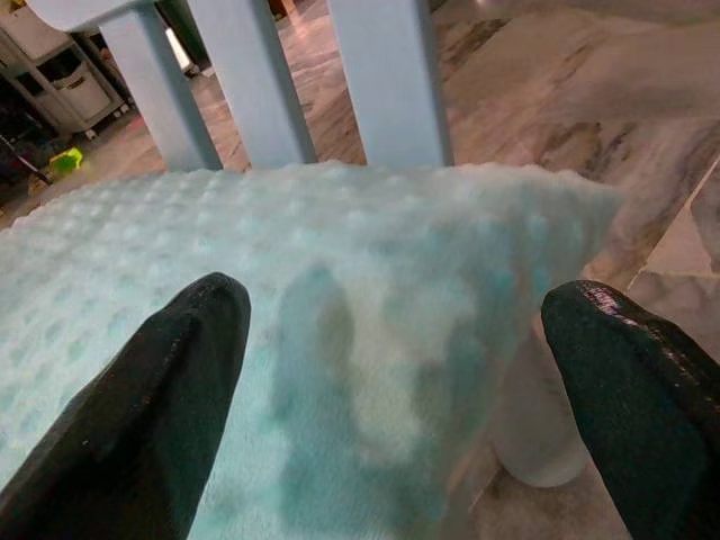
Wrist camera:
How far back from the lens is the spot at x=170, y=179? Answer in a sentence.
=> I'd estimate 31.5 centimetres.
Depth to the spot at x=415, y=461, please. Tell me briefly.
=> About 11.6 centimetres.
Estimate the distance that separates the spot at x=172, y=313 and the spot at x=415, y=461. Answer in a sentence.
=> I get 7.2 centimetres.
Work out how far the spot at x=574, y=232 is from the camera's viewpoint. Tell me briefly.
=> Around 18.8 centimetres.
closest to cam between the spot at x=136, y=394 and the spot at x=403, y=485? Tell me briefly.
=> Closer: the spot at x=136, y=394
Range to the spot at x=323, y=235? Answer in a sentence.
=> The depth is 17.9 centimetres.
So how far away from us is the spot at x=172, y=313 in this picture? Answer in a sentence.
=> The depth is 7.9 centimetres.
